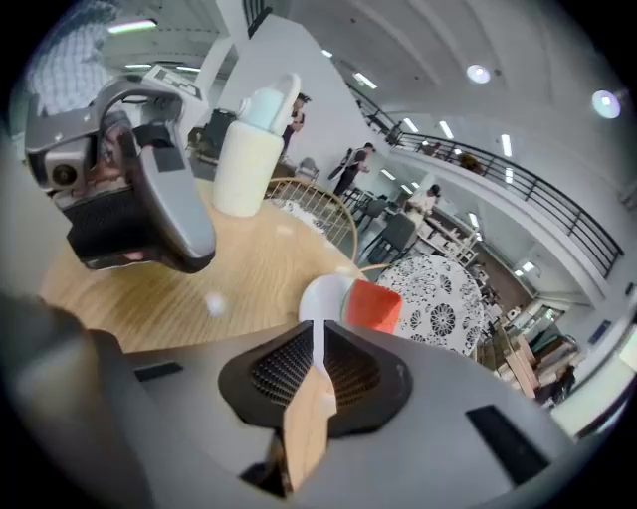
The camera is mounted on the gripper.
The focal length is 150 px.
I'm checking: point column 234, row 310 further than 20 cm from the camera?
Nope
Next: depth of point column 350, row 118 minus depth of point column 252, row 323. Use centimeters. A rough figure will do. Use a full sentence.
The distance from the camera to point column 350, row 118 minus the distance to point column 252, row 323 comes out to 307 cm.
How far into the scene is point column 276, row 274, counting from the camera? Use centimeters. A rough figure will do. Use a full sentence.
Seen from the camera, point column 276, row 274 lies at a depth of 17 cm.
At what distance from the camera does point column 413, row 272 appear? Use centimeters. A rough figure will do. Use a full sentence.
The depth at point column 413, row 272 is 44 cm.
